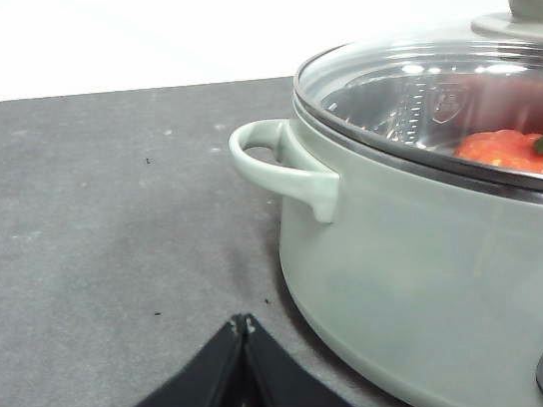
how far is the hand from the steamer seen at (415, 266) at the finger tips
(in inches) approximately 3.3 inches
Lateral shift needed to align the end effector with the orange-red pumpkin seen at (504, 149)? (in inches) 5.7 inches right
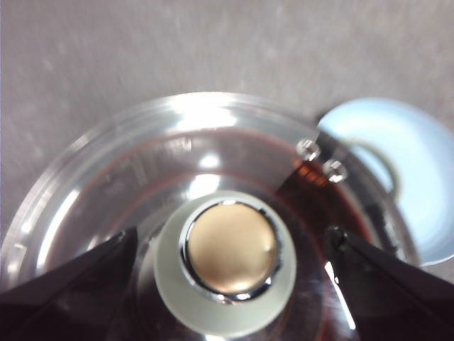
how far is the hand from the knob seen at (225, 264) at the finger tips
(in inches) approximately 0.6 inches
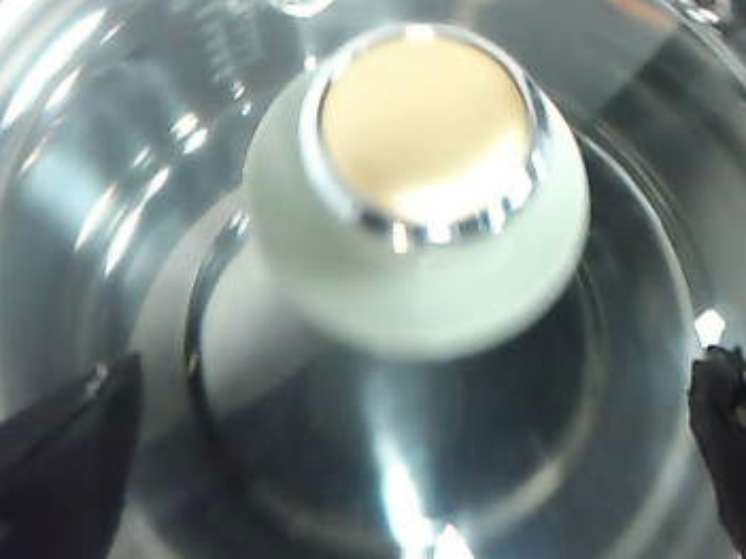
how far is the hand from the knob seen at (421, 185) at the finger tips
(in inches) approximately 1.9 inches
